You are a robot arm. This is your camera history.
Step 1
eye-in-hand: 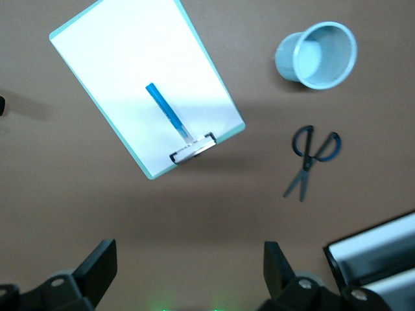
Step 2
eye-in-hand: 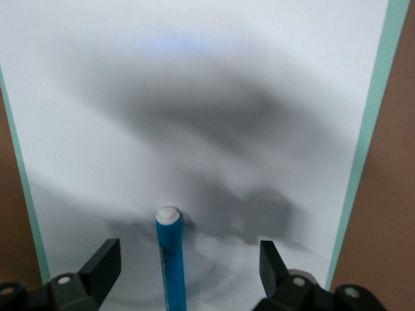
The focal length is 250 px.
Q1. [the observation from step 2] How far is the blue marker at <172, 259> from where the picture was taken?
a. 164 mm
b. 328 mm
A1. a

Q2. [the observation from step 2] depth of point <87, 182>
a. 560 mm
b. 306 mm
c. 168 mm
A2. c

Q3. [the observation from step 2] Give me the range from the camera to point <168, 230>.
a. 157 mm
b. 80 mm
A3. a

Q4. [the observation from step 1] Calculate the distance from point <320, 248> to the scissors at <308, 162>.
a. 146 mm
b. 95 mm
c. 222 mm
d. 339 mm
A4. c

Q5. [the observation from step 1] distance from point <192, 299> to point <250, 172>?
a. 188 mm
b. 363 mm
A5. b

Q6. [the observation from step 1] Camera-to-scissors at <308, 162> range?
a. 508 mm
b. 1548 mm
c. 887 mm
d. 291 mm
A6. a

